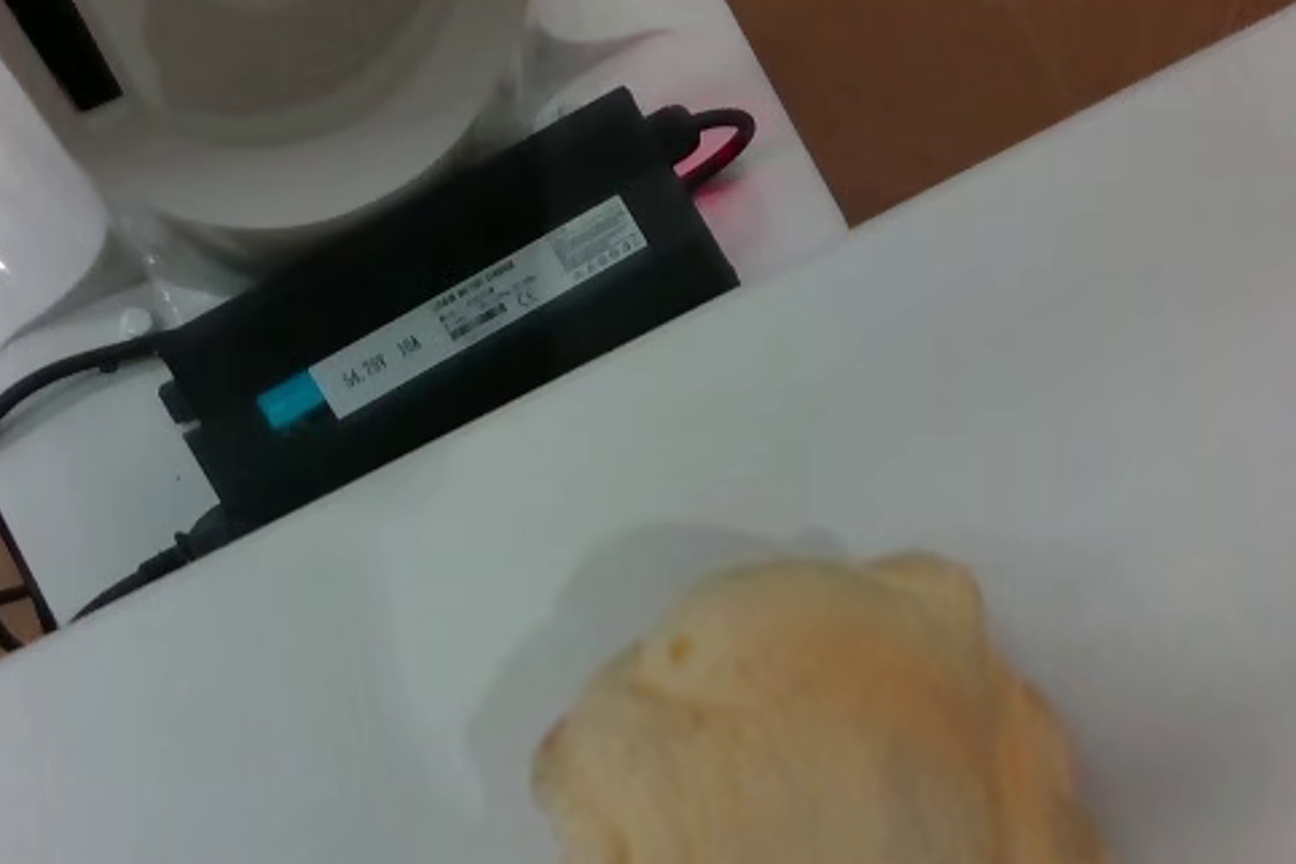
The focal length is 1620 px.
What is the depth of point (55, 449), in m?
0.717
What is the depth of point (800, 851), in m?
0.174
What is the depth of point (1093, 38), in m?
1.049
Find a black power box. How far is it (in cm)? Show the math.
Location: (570, 245)
Edges: (191, 446), (681, 185)
Size in pixels = √((681 - 191)² + (446 - 185)²) = 555 px
True size ≈ 22.6 cm
Distance = focal length · true size / size in pixels = 1620 · 22.6 / 555 = 66.0 cm
